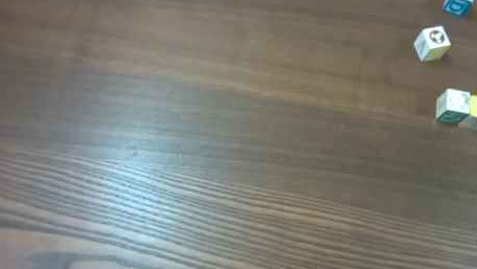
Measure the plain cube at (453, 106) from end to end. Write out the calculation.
True span ~ 4.2 cm
Opposite edges: (453, 89), (453, 122)
Apparent span = 122 - 89 = 33 px
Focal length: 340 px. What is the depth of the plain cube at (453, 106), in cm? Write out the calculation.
Depth = focal length * true span / apparent span = 340 * 4.2 / 33 = 43.3 cm
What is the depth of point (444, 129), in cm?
43.7
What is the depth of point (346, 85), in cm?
44.7
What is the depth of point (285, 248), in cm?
38.4
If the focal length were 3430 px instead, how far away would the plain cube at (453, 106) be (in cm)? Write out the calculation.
Depth = focal length * true span / apparent span = 3430 * 4.2 / 33 = 436.5 cm
